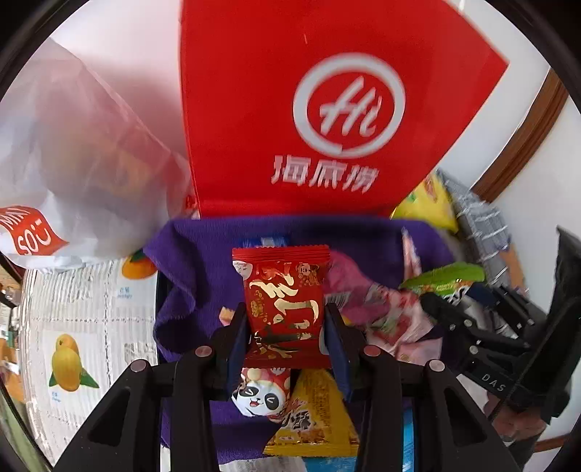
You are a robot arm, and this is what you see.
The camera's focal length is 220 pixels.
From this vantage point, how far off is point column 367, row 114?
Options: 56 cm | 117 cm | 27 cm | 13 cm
13 cm
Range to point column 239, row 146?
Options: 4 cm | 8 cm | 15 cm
15 cm
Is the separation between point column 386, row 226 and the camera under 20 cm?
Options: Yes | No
No
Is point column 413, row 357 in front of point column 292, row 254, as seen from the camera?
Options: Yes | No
No
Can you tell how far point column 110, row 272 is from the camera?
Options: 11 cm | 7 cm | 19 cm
19 cm
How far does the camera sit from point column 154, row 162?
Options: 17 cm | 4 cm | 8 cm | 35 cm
17 cm
